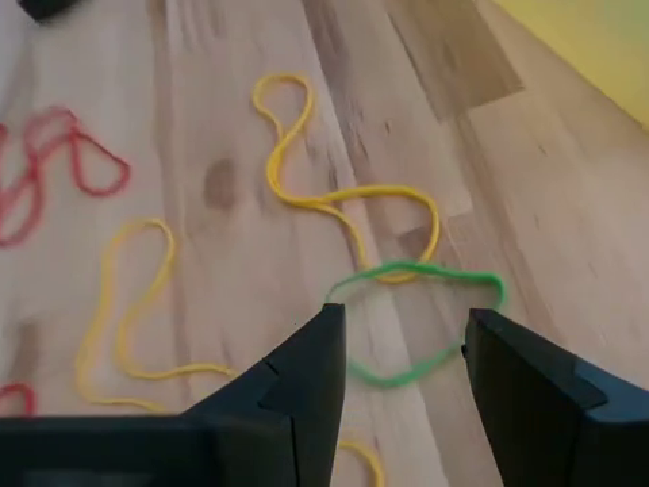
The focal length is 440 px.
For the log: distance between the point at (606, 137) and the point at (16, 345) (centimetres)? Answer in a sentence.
The estimated distance from the point at (16, 345) to the point at (606, 137) is 27.7 cm.
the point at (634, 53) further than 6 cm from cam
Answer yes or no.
yes
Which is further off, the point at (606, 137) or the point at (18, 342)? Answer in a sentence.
Out of the point at (606, 137) and the point at (18, 342), the one further from the camera is the point at (18, 342).
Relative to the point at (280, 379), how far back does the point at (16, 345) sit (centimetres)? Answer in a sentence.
Relative to the point at (280, 379), the point at (16, 345) is further back by 14.8 cm.
